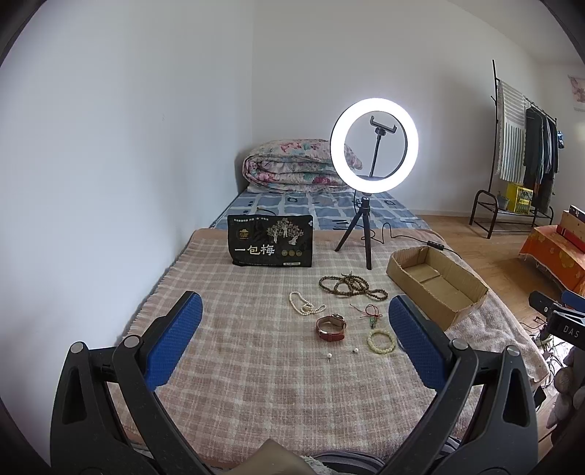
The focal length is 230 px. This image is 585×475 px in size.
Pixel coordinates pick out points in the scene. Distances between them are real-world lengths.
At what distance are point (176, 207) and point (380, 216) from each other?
0.89 metres

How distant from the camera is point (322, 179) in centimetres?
138.8

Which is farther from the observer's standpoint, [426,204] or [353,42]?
[426,204]

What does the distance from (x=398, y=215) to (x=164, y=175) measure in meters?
1.04

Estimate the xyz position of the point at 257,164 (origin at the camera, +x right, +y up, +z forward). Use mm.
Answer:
(-219, 406, 1329)

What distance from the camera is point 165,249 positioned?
59.4cm

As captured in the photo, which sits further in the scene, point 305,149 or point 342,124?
point 305,149

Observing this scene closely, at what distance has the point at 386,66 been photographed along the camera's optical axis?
139.5 centimetres

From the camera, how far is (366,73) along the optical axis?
1.44m

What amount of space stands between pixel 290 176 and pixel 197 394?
1.26 m

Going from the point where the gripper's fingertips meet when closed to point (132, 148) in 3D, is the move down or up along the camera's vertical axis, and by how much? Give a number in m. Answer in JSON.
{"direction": "up", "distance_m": 0.228}

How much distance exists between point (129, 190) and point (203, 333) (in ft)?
1.19

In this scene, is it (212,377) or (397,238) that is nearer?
(212,377)

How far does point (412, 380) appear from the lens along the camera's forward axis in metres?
0.28

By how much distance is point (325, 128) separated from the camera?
5.443ft

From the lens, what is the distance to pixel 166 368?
0.07m

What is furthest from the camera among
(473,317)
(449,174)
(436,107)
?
(449,174)

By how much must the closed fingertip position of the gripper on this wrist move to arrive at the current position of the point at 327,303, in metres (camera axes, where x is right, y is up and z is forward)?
(0.079, -0.132, 0.358)

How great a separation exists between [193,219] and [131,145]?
1.368ft

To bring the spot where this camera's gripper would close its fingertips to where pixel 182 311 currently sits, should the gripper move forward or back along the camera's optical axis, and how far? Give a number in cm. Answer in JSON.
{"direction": "back", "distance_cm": 4.3}

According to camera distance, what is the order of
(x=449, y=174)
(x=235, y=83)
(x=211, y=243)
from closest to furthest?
(x=211, y=243), (x=235, y=83), (x=449, y=174)

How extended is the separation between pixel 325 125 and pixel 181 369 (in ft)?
5.85

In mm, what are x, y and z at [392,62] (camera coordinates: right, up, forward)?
(841, 1422, 1369)

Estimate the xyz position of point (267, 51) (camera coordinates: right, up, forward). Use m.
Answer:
(-0.204, 1.432, 1.372)

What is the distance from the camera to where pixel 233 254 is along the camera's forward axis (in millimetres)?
623

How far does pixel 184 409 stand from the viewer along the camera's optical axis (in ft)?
0.79

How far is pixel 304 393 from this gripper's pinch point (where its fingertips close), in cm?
27.6
